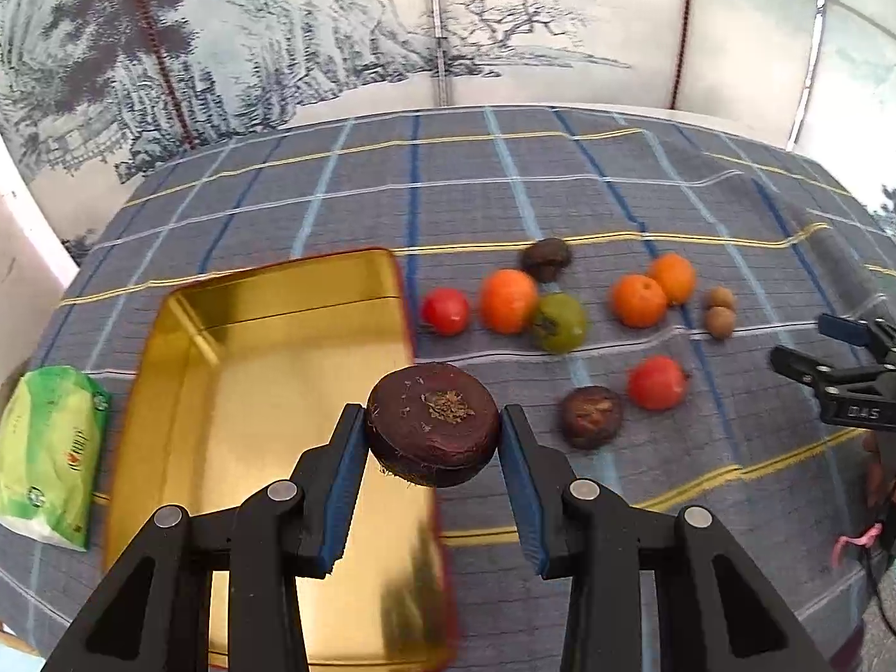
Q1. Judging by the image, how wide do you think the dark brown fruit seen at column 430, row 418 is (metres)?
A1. 0.036 m

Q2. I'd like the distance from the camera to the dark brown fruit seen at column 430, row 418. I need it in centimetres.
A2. 10.3 cm

